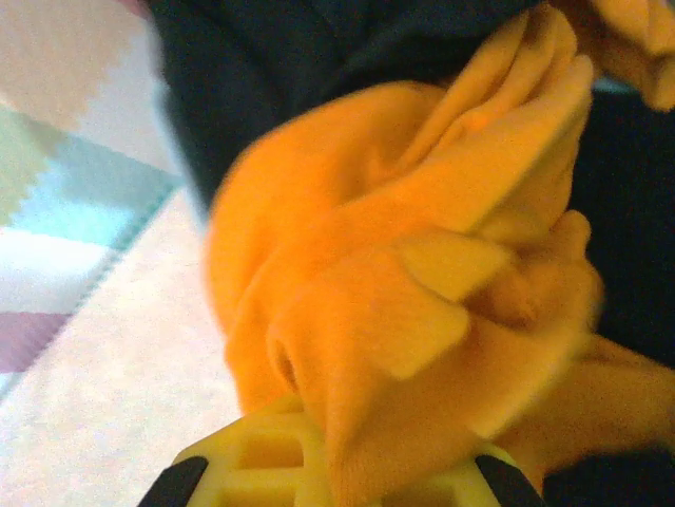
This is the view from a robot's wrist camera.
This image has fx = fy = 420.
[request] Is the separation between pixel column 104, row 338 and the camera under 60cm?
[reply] yes
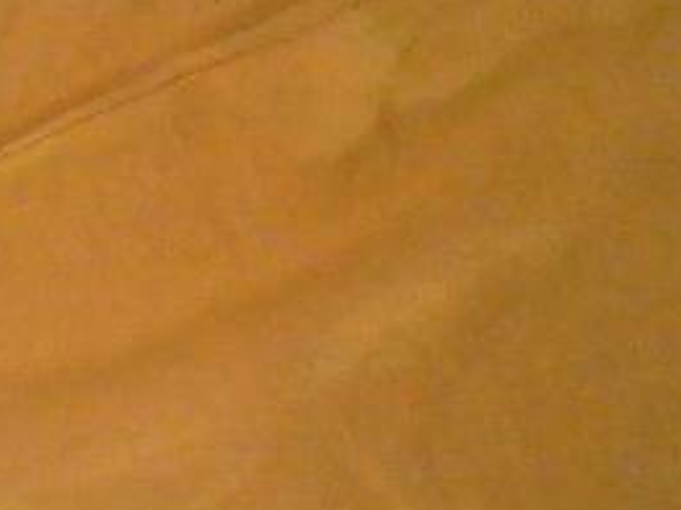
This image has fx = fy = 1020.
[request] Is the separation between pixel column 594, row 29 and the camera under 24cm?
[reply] yes
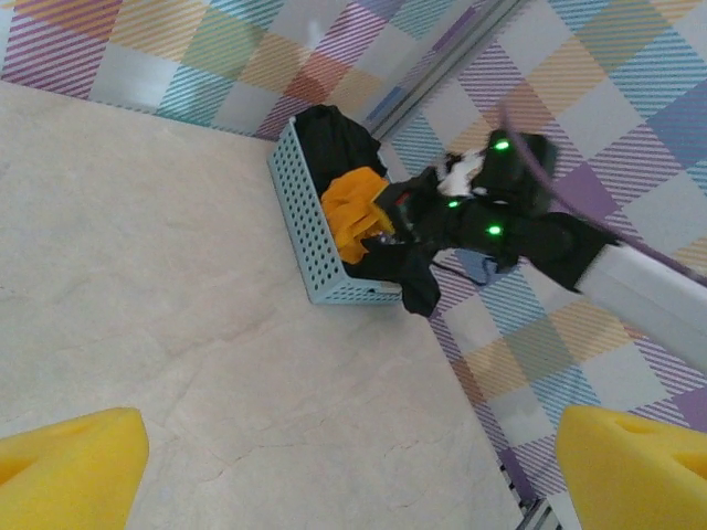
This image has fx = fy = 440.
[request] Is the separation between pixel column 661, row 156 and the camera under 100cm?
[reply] yes
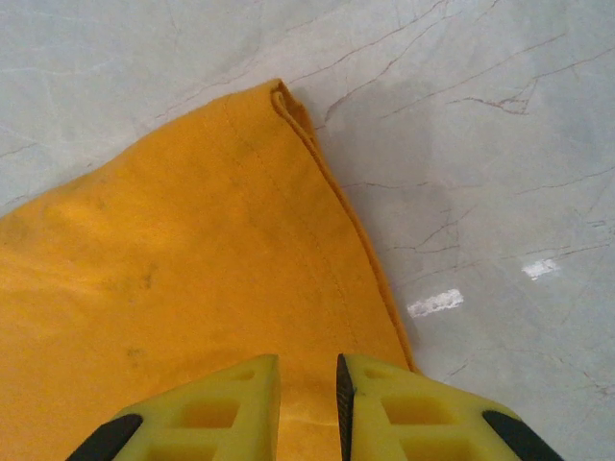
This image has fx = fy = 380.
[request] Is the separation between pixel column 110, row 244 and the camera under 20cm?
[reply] yes
